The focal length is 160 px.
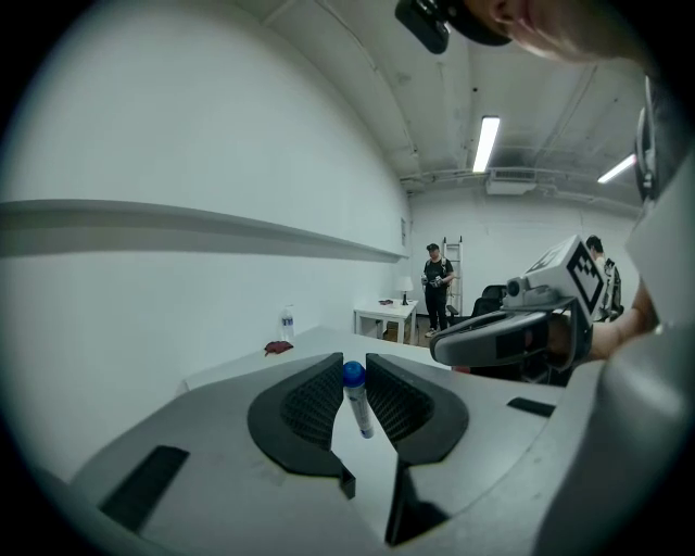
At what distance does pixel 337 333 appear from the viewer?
105.0cm

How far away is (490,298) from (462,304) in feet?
6.473

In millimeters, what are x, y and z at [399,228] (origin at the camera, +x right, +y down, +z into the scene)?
(815, -776, 2502)

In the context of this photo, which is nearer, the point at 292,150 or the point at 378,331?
the point at 292,150

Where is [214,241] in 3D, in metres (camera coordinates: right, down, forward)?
(-0.556, -0.148, 0.565)

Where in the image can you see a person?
[438, 285]

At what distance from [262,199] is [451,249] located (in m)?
3.286

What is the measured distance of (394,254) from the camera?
2495 millimetres

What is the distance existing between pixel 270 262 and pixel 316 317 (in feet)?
1.764

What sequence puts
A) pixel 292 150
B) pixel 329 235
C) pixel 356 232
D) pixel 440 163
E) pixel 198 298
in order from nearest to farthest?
1. pixel 198 298
2. pixel 292 150
3. pixel 329 235
4. pixel 356 232
5. pixel 440 163

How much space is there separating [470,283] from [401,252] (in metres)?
1.590

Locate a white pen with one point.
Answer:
(357, 405)

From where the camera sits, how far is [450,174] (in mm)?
2351

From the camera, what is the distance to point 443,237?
2.967m

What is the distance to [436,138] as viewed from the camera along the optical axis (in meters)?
1.654

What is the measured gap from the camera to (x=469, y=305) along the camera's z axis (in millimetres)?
2761

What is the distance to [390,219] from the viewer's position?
6.870 feet

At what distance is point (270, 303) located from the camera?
84.4 centimetres
